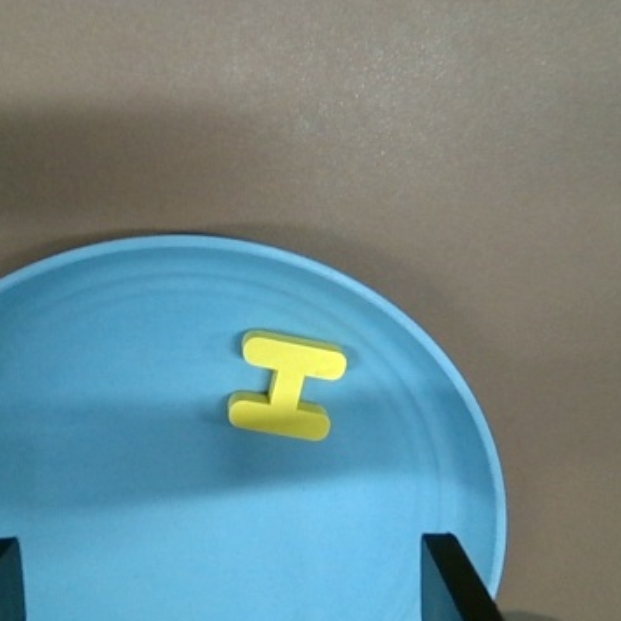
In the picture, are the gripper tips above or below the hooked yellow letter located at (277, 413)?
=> The gripper tips appear below the hooked yellow letter located at (277, 413) in the picture.
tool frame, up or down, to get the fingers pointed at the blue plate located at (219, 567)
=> Shift down.
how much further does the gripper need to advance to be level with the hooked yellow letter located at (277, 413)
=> 4.4 centimetres from the fingertips.
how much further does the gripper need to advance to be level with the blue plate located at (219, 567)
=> 5.5 centimetres from the fingertips.
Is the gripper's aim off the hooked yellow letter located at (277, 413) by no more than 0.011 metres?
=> No.
